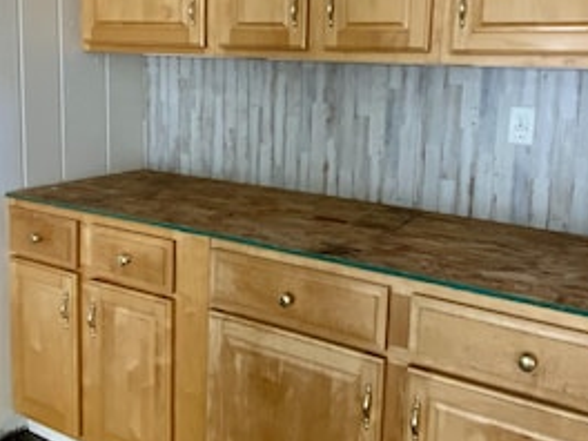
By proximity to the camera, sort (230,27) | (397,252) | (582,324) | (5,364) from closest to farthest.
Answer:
(582,324)
(397,252)
(230,27)
(5,364)

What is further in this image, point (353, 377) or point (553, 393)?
point (353, 377)

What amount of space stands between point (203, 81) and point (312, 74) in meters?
0.51

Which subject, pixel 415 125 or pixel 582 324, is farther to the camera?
pixel 415 125

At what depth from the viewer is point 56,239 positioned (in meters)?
1.96

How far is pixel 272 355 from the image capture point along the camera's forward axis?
5.20 feet

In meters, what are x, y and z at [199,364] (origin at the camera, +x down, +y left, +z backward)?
(0.39, 0.26, -1.74)

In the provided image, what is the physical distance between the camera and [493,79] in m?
1.67

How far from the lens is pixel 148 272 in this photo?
178 cm

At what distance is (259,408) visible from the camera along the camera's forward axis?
165cm

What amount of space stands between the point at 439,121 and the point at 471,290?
72cm

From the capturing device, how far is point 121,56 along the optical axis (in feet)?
7.56

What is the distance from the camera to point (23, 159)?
6.78 feet

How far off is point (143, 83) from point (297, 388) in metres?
1.48

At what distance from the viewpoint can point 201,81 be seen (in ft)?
7.45

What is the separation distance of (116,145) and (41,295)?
66cm

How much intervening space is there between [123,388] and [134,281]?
357 mm

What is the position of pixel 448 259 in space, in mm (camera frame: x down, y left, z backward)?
(86, -391, -1422)

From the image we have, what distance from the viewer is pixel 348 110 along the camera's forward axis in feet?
6.38

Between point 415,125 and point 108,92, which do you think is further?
point 108,92

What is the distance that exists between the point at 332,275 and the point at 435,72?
2.52 feet

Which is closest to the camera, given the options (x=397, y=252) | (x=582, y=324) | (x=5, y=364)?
(x=582, y=324)

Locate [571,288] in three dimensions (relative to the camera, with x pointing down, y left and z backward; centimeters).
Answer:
(14, -61, -125)
